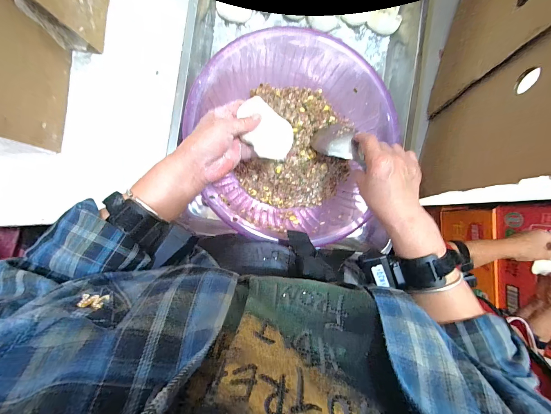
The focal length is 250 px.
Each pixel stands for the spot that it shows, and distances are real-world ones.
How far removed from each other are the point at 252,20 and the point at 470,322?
56.4cm

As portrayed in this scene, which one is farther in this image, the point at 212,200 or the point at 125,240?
the point at 212,200

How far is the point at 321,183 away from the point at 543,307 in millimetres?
623

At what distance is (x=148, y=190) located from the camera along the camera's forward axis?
279 millimetres

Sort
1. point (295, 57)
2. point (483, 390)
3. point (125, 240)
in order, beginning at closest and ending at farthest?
1. point (483, 390)
2. point (125, 240)
3. point (295, 57)

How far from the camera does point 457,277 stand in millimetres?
289

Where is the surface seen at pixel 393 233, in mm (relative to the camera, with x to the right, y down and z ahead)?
(144, 33, 307)

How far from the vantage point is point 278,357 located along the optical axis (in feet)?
0.448

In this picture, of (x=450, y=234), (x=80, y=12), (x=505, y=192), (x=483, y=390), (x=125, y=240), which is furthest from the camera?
(x=450, y=234)

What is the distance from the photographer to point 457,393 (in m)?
0.132

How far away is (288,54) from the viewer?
50.7 centimetres

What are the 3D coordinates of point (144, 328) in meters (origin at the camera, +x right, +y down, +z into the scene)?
(-0.070, 0.065, 0.135)

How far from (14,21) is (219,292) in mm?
429

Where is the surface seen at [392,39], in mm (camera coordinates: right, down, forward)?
(234, -334, 501)

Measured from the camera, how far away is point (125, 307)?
0.148 m

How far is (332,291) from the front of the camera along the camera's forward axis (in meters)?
0.190

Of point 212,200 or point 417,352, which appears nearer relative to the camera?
point 417,352

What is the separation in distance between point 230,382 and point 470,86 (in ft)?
1.629

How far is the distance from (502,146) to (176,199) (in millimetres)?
406

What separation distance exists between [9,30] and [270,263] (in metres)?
0.427

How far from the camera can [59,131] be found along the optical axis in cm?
40.2

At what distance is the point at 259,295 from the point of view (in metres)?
0.169

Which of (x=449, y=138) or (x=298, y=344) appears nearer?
(x=298, y=344)
